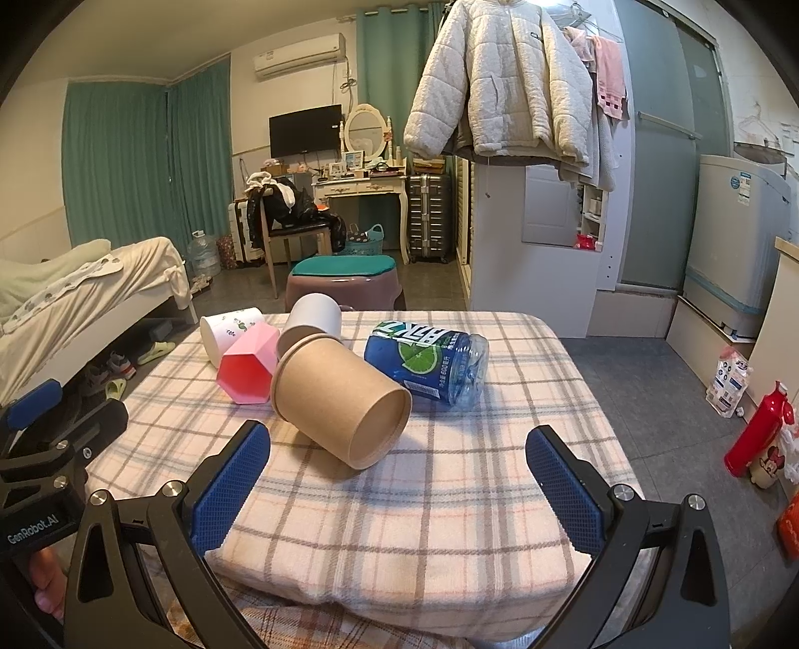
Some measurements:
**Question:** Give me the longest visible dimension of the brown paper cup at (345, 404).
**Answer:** approximately 115mm

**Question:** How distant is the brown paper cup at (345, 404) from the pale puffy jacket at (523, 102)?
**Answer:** approximately 1088mm

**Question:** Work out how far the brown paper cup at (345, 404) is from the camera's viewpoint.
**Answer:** approximately 207mm

